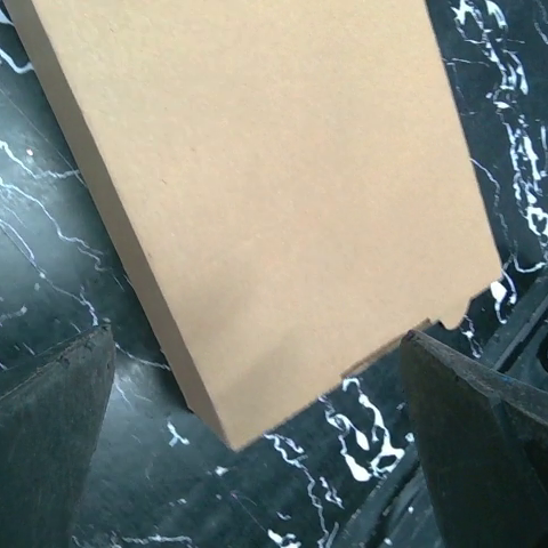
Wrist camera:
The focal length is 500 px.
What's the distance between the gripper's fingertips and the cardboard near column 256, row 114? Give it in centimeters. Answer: 10.4
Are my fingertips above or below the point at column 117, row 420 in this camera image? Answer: above
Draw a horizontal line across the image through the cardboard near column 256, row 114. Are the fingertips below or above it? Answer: below
